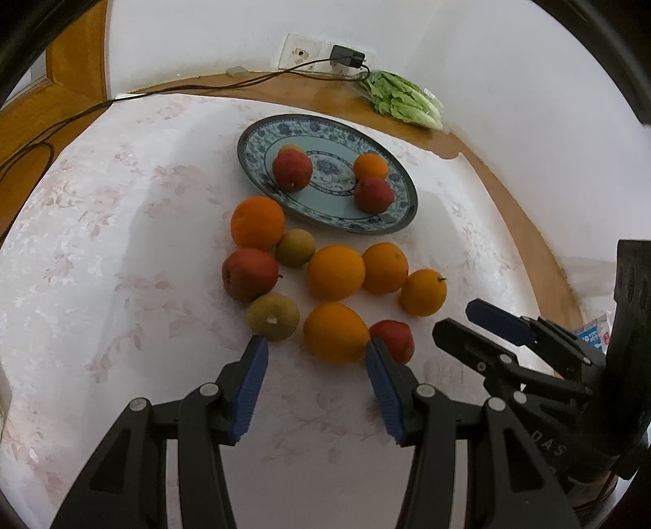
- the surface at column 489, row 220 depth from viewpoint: 30 centimetres.
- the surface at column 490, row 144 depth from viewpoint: 46 centimetres.
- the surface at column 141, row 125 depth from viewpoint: 19 centimetres.
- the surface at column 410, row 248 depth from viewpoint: 21 centimetres.
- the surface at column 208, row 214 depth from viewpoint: 16 centimetres.
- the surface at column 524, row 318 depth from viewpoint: 13 centimetres.
